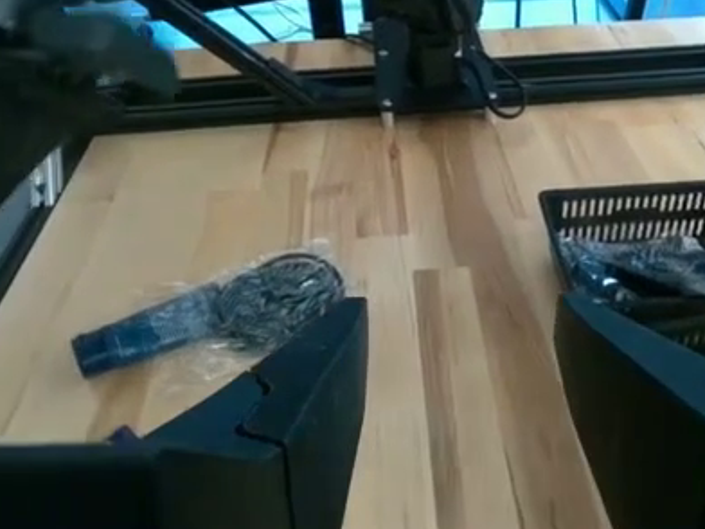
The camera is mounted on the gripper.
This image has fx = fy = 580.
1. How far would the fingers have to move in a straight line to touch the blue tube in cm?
Roughly 34.9 cm.
